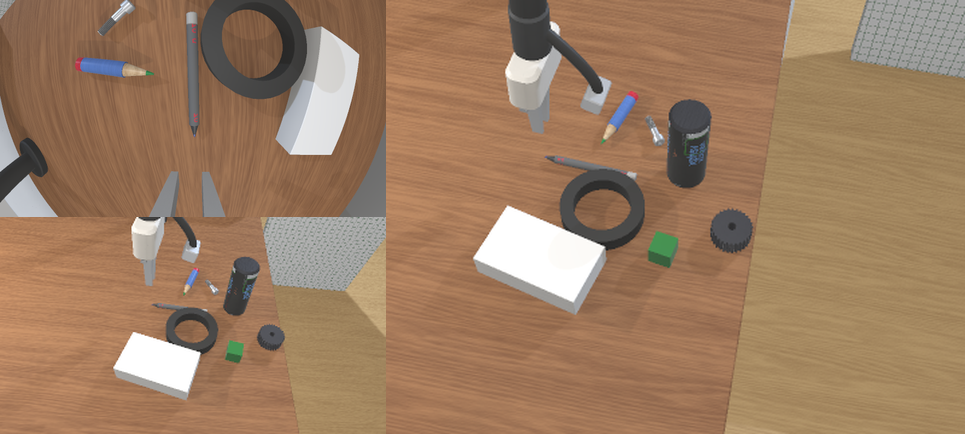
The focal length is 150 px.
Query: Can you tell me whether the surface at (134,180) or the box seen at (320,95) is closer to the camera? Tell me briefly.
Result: The box seen at (320,95) sits closer.
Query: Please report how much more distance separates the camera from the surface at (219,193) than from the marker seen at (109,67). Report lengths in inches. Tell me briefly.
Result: Roughly 2.6 in.
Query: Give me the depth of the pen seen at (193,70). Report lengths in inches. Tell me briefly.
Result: Estimated at 5.6 in.
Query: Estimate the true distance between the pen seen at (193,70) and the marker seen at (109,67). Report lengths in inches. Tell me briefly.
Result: It's about 3.3 in.
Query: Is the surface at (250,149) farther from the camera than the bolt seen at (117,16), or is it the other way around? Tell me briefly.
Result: The surface at (250,149), it's more distant.
